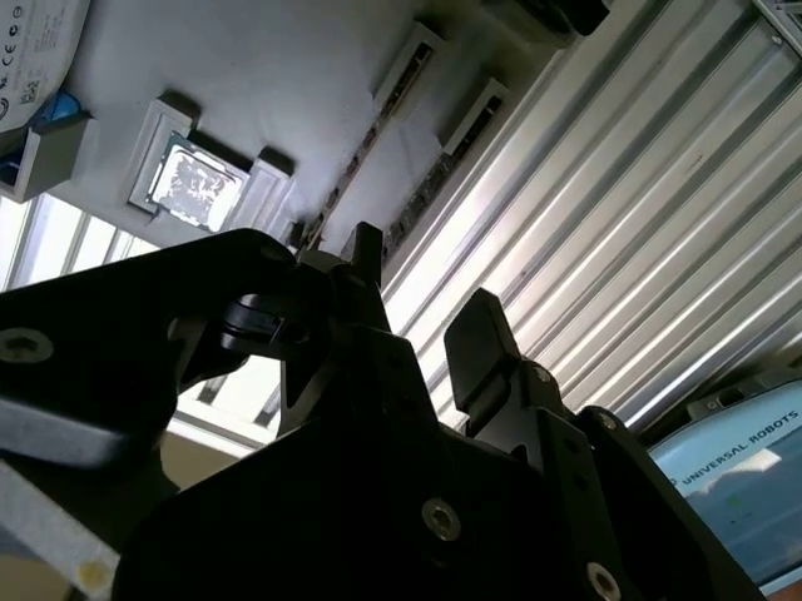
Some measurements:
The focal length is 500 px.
To pick up the square silver processor chip, how wide is it across?
36mm

From where this photo was taken, how far away is the square silver processor chip?
226mm

